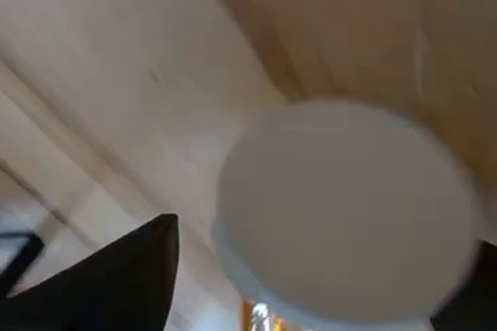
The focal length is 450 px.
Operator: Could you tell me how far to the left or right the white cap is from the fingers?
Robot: right 0.4cm
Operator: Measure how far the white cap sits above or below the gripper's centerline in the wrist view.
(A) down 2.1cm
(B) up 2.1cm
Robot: (B)
